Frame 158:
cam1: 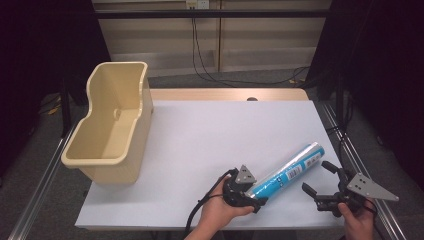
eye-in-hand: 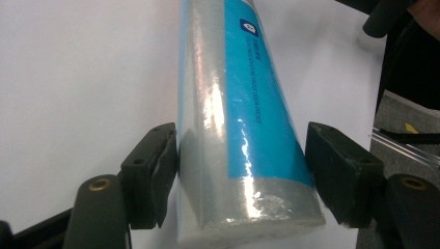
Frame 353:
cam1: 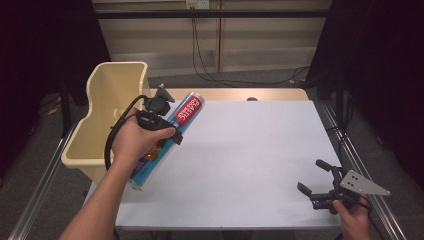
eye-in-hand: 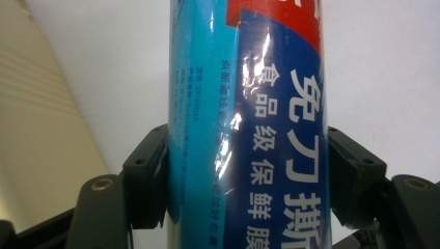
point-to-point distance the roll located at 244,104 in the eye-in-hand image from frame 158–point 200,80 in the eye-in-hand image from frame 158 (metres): 0.023
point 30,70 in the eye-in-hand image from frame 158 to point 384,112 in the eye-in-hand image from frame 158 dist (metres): 1.753
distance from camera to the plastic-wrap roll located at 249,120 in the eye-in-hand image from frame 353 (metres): 0.060
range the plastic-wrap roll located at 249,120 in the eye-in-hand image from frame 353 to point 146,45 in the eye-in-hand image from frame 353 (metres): 0.253
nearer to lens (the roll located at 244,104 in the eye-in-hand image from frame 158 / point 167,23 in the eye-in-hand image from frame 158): roll located at 244,104 in the eye-in-hand image from frame 158
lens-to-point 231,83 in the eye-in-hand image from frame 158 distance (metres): 0.087
